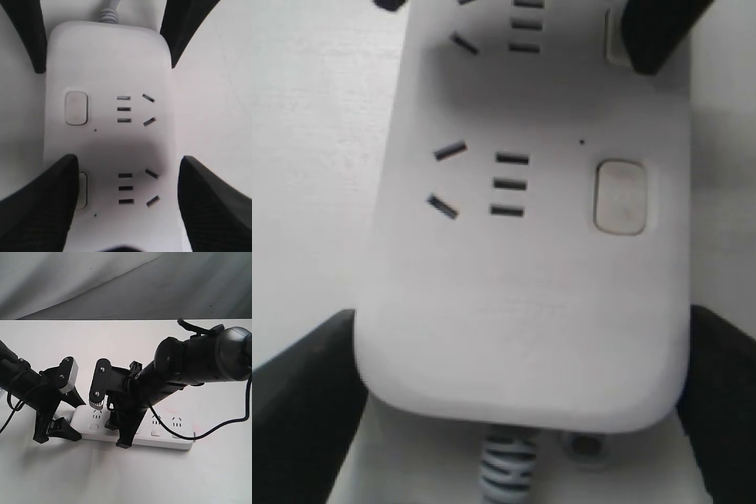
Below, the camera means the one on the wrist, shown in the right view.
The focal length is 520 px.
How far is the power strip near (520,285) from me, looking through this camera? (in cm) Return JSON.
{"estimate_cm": 10.8}
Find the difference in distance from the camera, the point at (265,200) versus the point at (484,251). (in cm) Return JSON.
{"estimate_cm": 4.1}
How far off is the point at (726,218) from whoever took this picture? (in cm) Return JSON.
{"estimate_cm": 14.7}
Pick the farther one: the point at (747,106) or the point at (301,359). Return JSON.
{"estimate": "point at (747,106)"}
